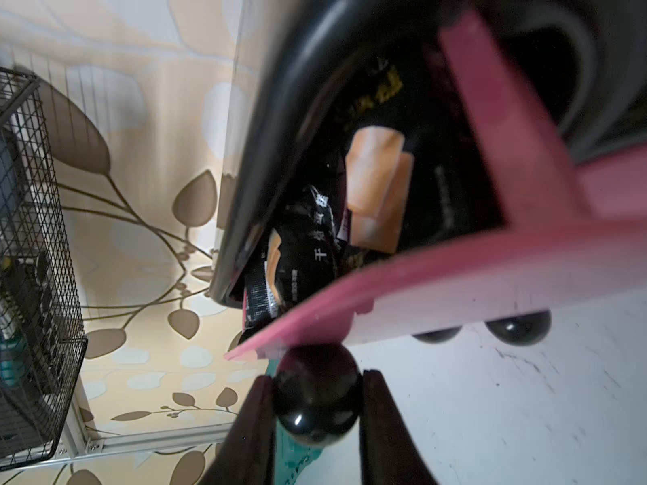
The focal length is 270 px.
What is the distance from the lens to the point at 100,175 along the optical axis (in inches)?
11.37

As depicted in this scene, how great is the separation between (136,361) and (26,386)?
28.6 cm

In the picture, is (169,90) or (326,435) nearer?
(326,435)

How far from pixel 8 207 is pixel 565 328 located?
360 millimetres

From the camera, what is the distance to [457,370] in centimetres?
21.6

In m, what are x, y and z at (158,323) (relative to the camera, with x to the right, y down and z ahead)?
(-0.284, 0.130, 0.456)

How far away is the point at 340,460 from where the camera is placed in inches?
13.74

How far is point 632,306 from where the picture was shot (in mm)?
137

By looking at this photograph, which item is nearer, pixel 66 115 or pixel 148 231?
pixel 66 115

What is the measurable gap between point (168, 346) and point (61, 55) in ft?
1.432

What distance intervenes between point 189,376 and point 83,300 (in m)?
0.278

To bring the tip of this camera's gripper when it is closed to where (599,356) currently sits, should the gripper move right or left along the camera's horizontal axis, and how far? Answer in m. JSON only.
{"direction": "right", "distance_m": 0.144}

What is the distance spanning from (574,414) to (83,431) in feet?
2.905

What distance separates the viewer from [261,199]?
73mm

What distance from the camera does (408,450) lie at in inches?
2.54

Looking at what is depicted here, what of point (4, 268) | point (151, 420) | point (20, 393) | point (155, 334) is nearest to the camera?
point (4, 268)

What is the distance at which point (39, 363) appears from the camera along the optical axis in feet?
0.831

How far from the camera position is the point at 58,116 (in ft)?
0.814

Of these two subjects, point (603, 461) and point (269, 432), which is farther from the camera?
point (603, 461)

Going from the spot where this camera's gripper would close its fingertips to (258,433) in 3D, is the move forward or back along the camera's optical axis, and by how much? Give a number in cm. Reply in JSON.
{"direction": "back", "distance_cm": 2.9}

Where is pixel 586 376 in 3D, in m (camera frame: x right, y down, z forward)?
(0.138, 0.066, 0.150)

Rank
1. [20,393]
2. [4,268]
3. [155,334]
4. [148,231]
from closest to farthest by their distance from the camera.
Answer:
[4,268], [20,393], [148,231], [155,334]

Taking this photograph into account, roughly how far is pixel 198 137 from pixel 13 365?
0.239m

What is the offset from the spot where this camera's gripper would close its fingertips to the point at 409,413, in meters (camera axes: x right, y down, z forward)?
(0.082, 0.097, 0.160)

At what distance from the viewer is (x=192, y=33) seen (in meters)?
0.229

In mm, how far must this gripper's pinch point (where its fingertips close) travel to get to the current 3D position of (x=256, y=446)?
34

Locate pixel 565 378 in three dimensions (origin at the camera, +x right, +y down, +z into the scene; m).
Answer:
(0.134, 0.070, 0.158)
